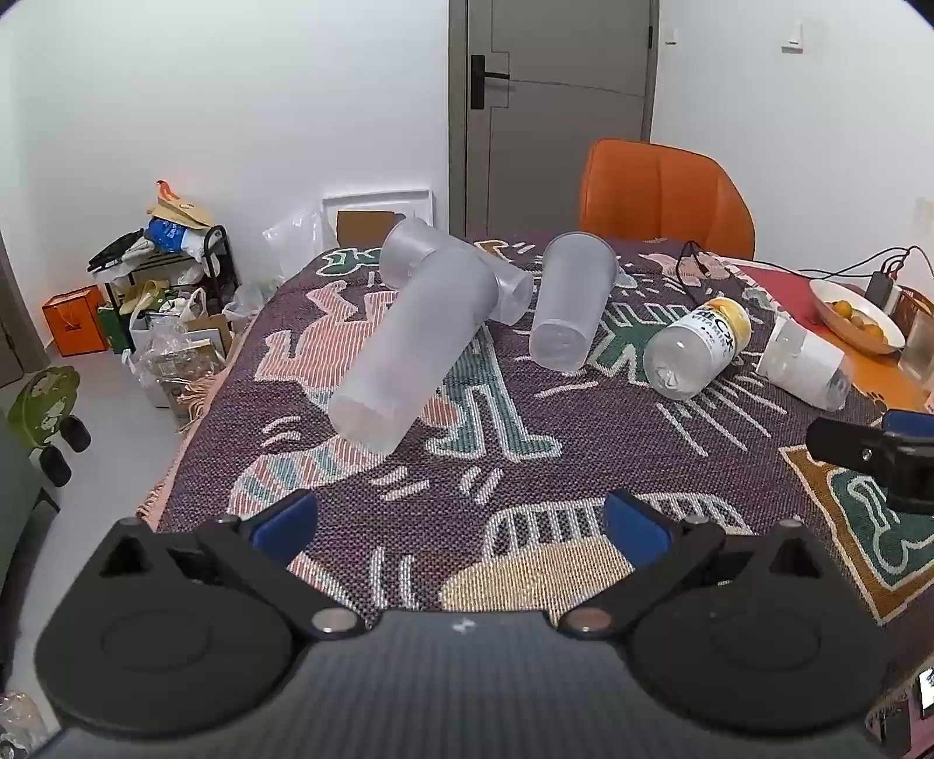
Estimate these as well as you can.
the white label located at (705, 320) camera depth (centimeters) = 33
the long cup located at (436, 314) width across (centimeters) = 6
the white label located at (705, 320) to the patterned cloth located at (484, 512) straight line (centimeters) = 24
